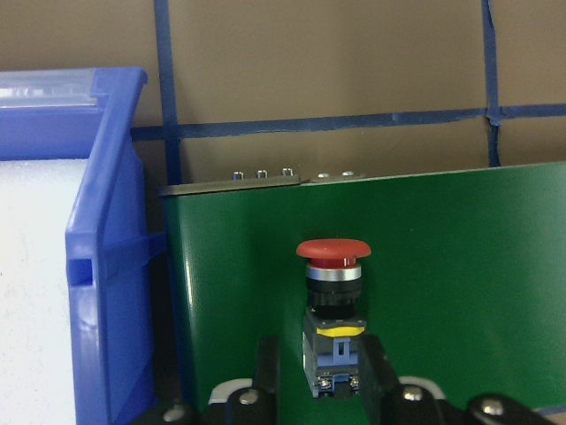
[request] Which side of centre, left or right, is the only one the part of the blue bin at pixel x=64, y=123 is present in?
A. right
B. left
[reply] B. left
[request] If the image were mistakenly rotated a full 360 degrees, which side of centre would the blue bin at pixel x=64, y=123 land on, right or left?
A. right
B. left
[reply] B. left
